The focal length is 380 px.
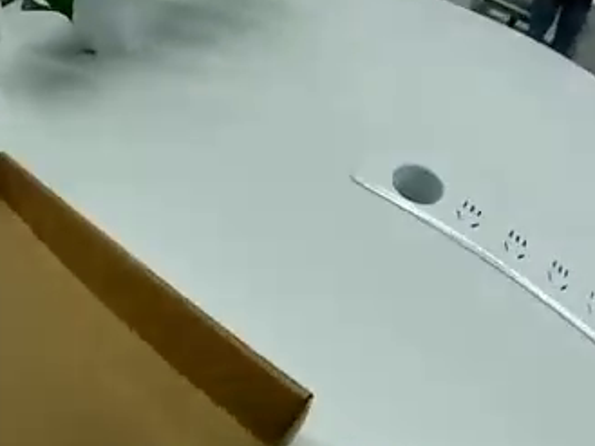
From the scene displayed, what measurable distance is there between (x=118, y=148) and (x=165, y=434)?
251 millimetres

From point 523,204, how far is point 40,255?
14.34 inches

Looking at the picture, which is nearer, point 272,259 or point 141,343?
point 141,343

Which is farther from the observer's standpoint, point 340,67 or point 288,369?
point 340,67

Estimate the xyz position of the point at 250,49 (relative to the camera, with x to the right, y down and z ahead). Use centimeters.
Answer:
(-5.0, -21.3, 42.8)

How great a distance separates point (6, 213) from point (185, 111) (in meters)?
0.19

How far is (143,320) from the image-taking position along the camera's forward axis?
0.18m

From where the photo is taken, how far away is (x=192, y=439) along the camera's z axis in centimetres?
14.6

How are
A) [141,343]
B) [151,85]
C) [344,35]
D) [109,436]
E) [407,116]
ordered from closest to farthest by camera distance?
[109,436], [141,343], [407,116], [151,85], [344,35]

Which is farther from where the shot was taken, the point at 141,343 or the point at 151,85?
the point at 151,85

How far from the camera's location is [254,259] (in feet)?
0.77

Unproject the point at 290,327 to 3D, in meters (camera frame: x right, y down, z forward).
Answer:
(-0.004, 0.058, 0.205)

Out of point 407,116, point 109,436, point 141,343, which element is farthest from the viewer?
point 407,116

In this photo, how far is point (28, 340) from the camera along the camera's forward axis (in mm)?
154

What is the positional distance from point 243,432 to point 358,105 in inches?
11.65

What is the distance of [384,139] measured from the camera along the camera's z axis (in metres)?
0.32

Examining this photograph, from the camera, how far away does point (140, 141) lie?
311 mm

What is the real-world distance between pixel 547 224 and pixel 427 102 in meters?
0.17

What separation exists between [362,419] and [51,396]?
15.4cm

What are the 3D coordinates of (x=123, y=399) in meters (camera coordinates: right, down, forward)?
(-0.081, 0.081, 0.150)

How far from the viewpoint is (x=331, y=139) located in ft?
1.02

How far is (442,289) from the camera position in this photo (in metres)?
0.22

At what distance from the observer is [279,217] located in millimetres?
256
